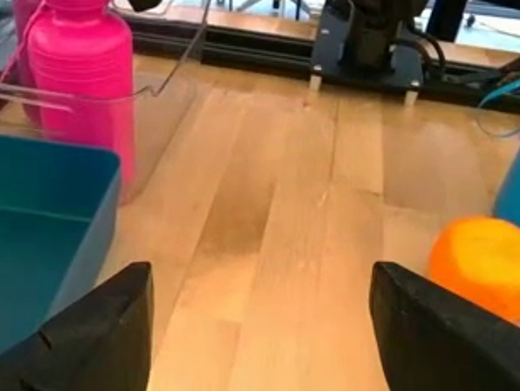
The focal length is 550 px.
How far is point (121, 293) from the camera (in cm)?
9.0
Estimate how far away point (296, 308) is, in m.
0.374
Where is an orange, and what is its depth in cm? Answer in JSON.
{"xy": [490, 260], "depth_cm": 34.4}
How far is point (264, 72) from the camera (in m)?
0.642
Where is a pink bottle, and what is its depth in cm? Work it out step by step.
Location: (77, 33)
Edges: (28, 61), (131, 58)
Apparent size = sqrt((131 - 28)**2 + (61 - 58)**2) = 103 px
Physical size ~ 7.1 cm
Distance from the camera = focal length * physical size / apparent size = 550 * 7.1 / 103 = 37.9 cm
